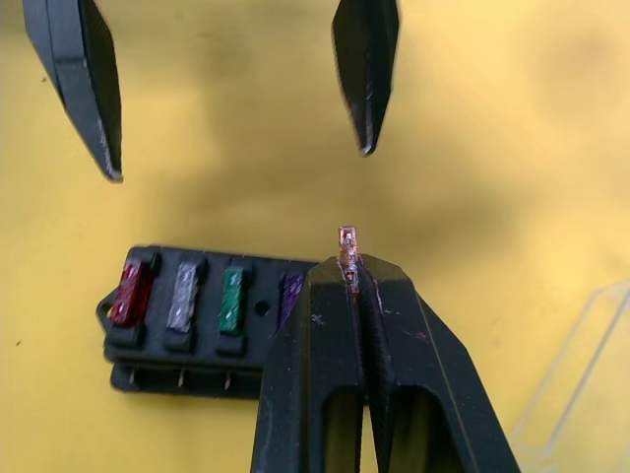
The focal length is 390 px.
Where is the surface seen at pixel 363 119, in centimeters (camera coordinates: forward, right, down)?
(11.9, 1.5, -3.4)

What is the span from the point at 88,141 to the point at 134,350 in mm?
62

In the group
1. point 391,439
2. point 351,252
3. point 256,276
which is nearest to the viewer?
point 391,439

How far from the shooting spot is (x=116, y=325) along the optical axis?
117mm

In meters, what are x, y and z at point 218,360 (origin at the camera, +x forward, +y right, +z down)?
(0.118, -0.030, 0.040)

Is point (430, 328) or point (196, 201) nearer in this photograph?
point (430, 328)

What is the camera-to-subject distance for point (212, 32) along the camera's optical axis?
214 millimetres

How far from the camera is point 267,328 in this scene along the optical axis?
125 mm

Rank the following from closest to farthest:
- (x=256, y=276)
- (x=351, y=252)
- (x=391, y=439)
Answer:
(x=391, y=439)
(x=351, y=252)
(x=256, y=276)

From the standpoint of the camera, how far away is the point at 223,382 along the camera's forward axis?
129 mm

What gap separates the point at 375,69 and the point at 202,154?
0.098 meters

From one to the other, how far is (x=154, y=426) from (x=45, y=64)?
116mm

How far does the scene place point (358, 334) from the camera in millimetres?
66

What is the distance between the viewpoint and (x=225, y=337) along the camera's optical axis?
11.9 cm

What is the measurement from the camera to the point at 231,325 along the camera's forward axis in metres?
0.119

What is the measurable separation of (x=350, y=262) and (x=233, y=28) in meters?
0.184

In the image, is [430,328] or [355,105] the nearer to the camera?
[430,328]

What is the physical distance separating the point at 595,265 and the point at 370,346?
0.180 m

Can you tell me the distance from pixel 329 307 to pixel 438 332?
0.019 meters

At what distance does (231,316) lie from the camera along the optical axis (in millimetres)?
120

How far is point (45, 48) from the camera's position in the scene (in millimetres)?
97

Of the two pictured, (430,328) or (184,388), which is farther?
(184,388)

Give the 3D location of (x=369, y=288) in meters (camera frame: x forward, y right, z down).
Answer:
(0.076, 0.011, 0.011)
